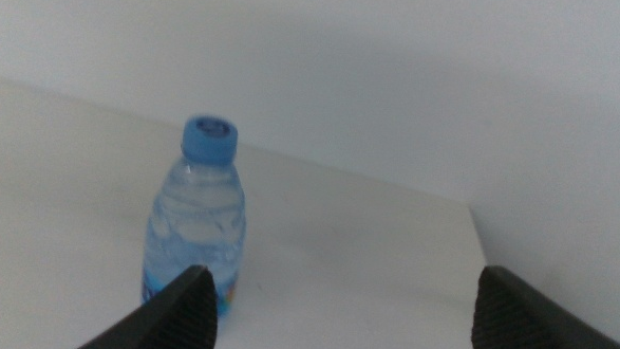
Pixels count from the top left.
Query: I need the distance from the fingertips to the blue cap.
Result: 19.2 centimeters
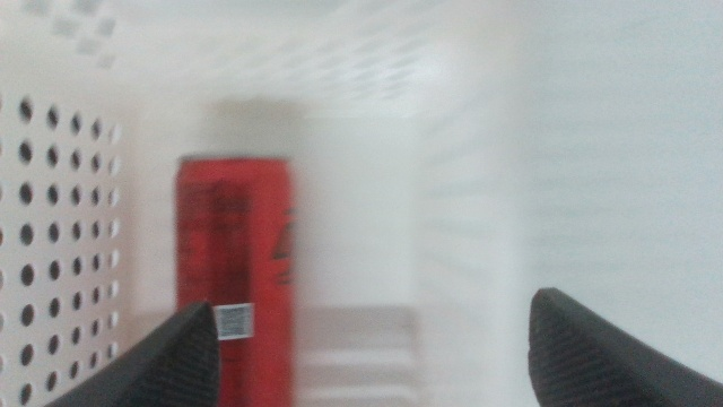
Query: I need the distance from the fingertips to the red can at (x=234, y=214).
Result: 11.7 centimeters
